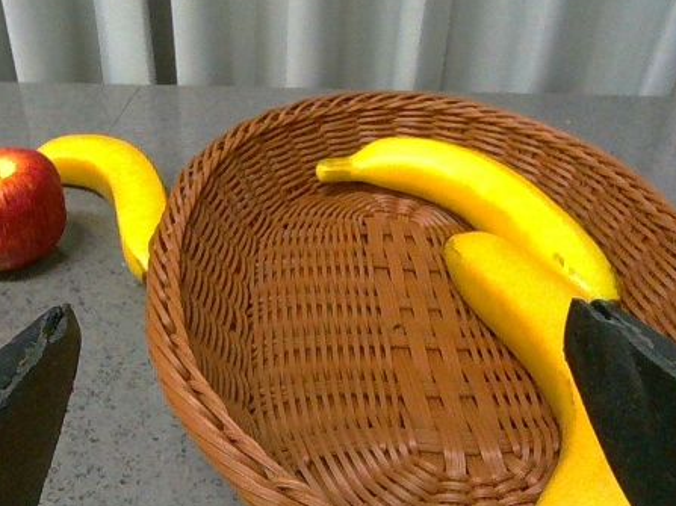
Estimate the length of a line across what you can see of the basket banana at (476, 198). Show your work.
Physical size ≈ 15.7 cm
Opposite edges: (360, 149), (602, 252)
Size in the image = √((602 - 360)² + (252 - 149)²) = 263 px
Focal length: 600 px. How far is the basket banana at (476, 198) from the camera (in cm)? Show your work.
Distance from the camera = focal length × physical size / size in the image = 600 × 15.7 / 263 = 35.8 cm
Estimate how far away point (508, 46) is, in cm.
63.0
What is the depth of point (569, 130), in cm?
54.6
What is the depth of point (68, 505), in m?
0.237
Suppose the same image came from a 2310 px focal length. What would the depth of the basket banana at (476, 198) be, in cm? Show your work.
Distance from the camera = focal length × physical size / size in the image = 2310 × 15.7 / 263 = 137.9 cm
